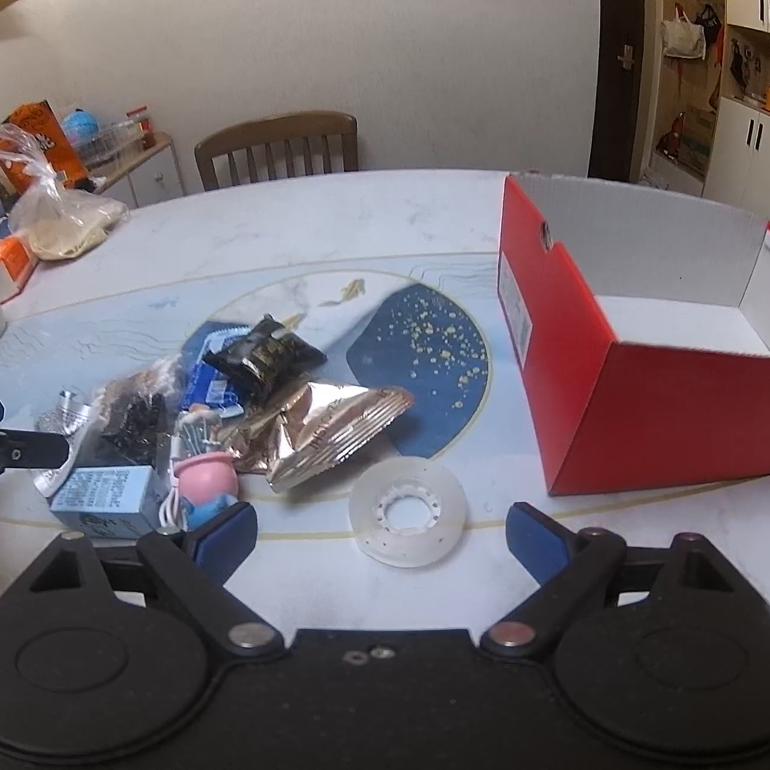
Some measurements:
The physical width of the tape roll near <391, 480> comes out to 59 millimeters.
In the real world, the longest dimension of the gold foil packet near <315, 423> is about 97 millimeters.
In terms of distance to the camera, between the blue wipes packet near <210, 388> and the gold foil packet near <315, 423> the larger belongs to the blue wipes packet.
